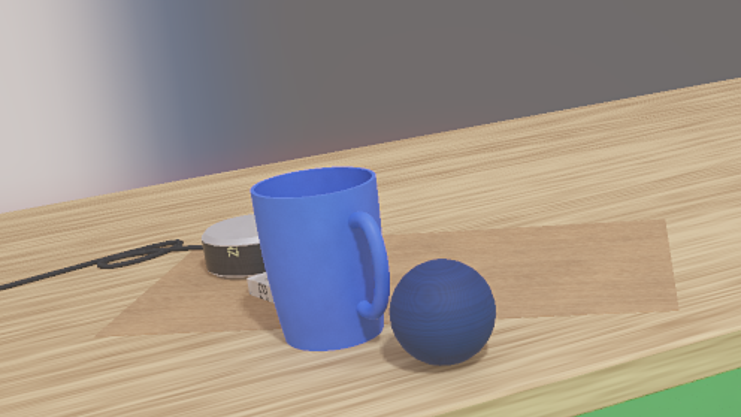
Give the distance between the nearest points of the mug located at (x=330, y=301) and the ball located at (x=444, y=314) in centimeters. 0.8
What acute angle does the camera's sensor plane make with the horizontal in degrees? 76
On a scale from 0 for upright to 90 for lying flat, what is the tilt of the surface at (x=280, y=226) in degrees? 1
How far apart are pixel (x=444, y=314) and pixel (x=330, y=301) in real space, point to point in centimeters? 9.9
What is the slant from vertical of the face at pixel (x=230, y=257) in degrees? 0
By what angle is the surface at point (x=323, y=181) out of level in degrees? 90
